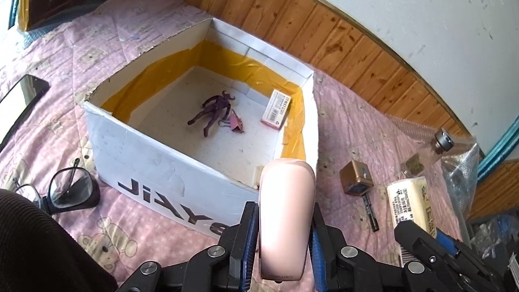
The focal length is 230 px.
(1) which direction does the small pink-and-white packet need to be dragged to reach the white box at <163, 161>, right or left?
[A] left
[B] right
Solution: A
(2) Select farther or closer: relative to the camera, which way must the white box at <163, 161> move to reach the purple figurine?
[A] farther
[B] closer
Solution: A
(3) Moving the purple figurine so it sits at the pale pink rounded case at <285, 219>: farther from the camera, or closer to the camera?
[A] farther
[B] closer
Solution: B
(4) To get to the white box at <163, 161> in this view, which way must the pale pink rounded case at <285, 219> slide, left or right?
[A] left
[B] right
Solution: A
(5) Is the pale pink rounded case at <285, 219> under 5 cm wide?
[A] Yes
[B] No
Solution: A
